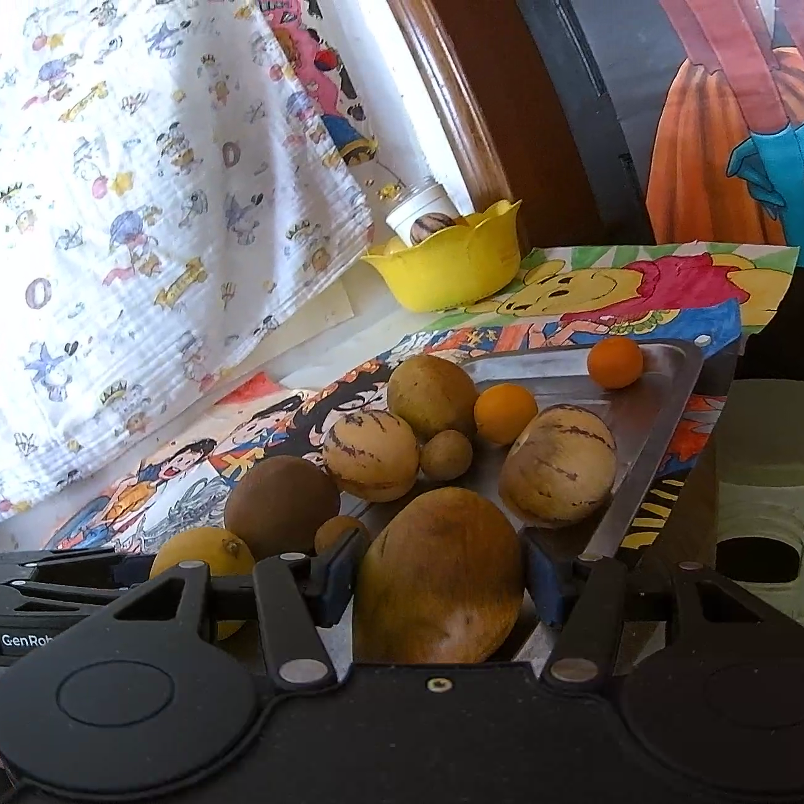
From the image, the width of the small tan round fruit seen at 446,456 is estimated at 2.9 centimetres.
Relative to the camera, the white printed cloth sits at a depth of 39.4 centimetres.
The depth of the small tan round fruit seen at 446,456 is 23.9 centimetres.
